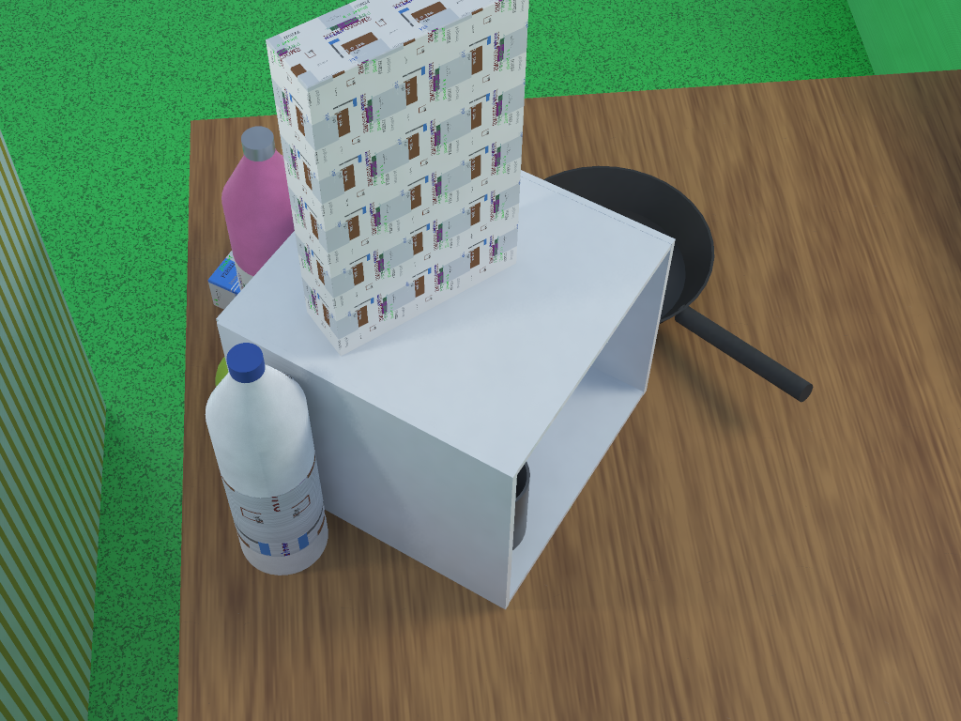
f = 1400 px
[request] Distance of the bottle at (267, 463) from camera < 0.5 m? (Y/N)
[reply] N.
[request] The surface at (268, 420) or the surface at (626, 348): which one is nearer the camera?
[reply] The surface at (268, 420).
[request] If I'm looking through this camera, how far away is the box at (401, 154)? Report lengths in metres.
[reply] ~1.1 m.
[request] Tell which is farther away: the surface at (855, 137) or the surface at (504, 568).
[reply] The surface at (855, 137).
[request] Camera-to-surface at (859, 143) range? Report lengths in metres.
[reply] ~1.7 m.
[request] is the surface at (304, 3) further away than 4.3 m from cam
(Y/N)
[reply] N.
